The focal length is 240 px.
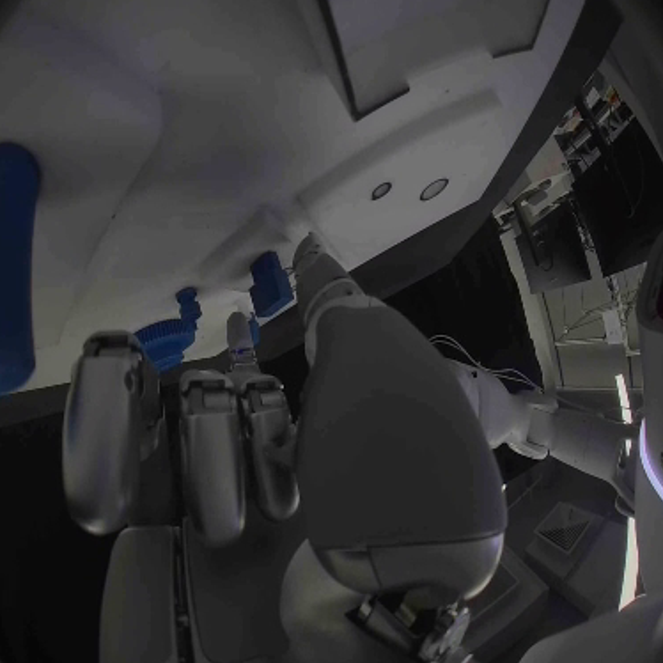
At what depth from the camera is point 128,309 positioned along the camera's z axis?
111 mm

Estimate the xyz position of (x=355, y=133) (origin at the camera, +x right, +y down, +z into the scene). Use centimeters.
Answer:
(1.2, -6.8, 9.0)

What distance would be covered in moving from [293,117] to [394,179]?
7.2 centimetres

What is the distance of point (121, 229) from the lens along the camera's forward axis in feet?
0.211

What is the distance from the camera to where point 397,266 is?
37.1 cm

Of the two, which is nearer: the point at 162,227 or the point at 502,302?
the point at 162,227

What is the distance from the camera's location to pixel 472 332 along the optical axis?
49.69 inches

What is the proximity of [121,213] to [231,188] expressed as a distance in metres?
0.044

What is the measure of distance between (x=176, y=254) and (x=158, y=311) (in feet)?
0.183

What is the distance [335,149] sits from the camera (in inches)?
3.71

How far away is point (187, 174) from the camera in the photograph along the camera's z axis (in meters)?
0.066

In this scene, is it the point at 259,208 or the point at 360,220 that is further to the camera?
the point at 360,220

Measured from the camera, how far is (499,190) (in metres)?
0.231

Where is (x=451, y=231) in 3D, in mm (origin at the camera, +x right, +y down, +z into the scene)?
(173, -115, 311)

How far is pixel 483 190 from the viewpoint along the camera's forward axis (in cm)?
20.6

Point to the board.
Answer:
[151,68]

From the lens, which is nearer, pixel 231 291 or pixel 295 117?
pixel 295 117

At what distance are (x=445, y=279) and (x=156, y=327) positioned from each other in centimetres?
142.8
